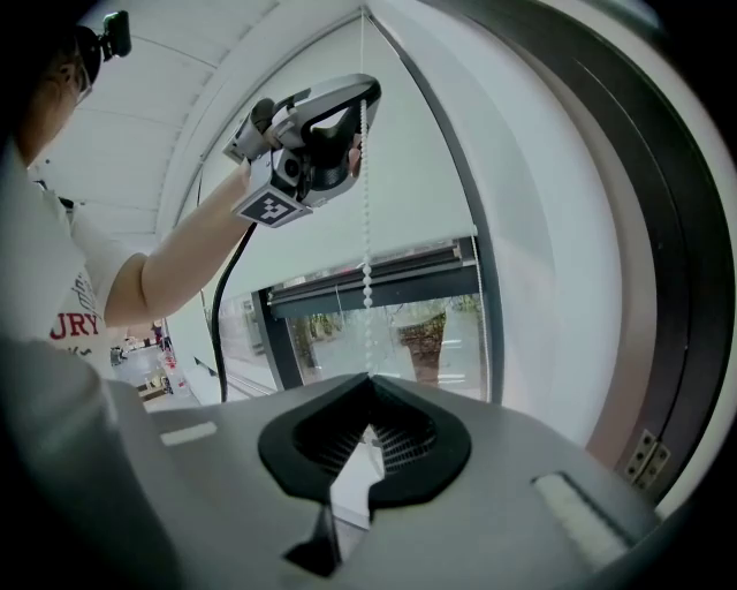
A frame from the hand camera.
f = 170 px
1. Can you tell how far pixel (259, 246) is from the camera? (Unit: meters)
roughly 0.591 m
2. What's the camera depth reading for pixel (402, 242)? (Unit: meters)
roughly 0.382 m
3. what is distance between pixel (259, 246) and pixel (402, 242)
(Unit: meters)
roughly 0.552 m
